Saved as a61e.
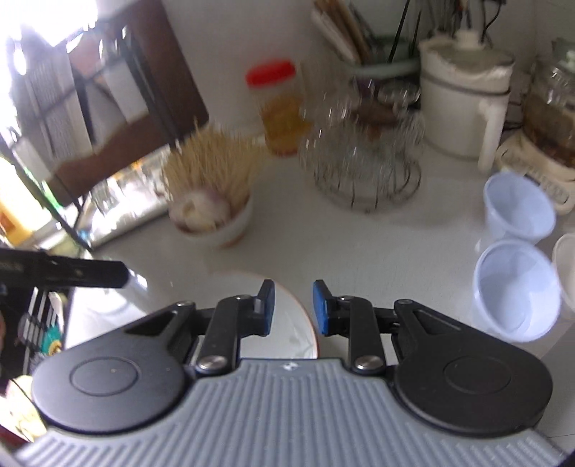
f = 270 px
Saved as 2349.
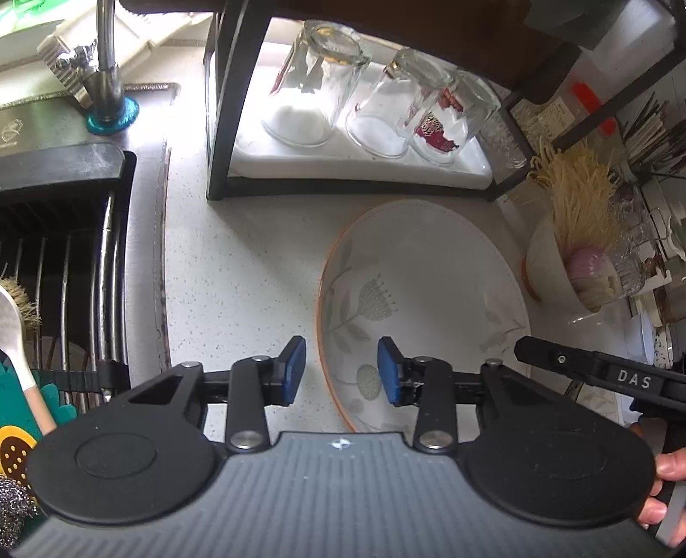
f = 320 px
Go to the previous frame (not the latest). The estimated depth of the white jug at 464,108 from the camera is 0.323 m.
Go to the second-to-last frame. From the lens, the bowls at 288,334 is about 0.256 m away.
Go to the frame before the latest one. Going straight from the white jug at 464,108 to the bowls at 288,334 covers 0.405 m.
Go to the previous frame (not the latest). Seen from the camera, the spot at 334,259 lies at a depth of 0.328 m.
